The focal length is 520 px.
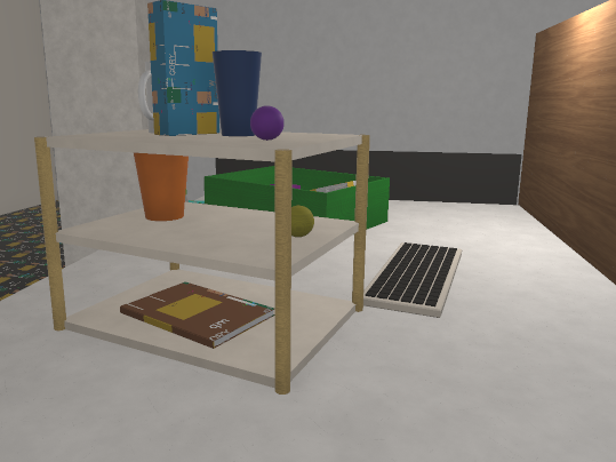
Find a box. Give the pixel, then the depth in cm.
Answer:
[183,68], 70.2 cm

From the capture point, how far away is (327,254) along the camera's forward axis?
3.654 ft

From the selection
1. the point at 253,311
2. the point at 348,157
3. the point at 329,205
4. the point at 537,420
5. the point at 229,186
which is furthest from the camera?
the point at 348,157

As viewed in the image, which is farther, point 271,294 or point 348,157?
point 348,157

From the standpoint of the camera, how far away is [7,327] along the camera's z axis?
73.7 centimetres

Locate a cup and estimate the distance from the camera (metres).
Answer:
(237, 89), 0.687 metres

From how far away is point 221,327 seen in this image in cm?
69.8

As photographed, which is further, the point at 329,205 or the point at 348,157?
the point at 348,157

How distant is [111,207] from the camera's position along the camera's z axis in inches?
103.81

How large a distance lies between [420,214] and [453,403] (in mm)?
975

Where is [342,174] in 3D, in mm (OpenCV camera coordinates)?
(97, -161, 1466)

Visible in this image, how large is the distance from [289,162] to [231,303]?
32.6cm

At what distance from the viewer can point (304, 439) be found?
51.3 centimetres

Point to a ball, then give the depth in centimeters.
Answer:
[266, 122], 62.2 centimeters

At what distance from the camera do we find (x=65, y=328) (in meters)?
0.73

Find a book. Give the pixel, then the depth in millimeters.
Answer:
(198,313), 741 millimeters

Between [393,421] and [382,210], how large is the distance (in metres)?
0.88

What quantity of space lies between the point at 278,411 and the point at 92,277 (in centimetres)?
54.9

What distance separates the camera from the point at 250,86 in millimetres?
694

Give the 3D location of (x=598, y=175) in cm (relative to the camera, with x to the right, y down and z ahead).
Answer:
(58.1, -11.1, 105.4)

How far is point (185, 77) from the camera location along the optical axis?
0.71 metres
